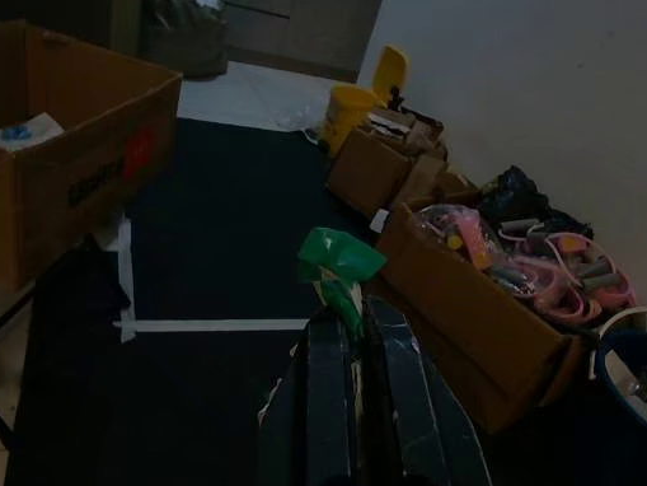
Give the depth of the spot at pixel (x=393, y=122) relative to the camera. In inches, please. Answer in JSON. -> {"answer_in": 63.2}
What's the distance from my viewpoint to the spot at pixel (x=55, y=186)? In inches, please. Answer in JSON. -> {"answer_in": 23.6}
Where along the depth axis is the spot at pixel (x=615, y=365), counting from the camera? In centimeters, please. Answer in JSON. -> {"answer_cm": 103.4}
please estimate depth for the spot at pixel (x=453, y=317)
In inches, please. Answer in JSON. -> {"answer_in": 42.8}
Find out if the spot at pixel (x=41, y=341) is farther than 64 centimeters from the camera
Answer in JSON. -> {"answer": true}
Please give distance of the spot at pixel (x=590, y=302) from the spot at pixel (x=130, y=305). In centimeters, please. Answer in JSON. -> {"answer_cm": 96.2}
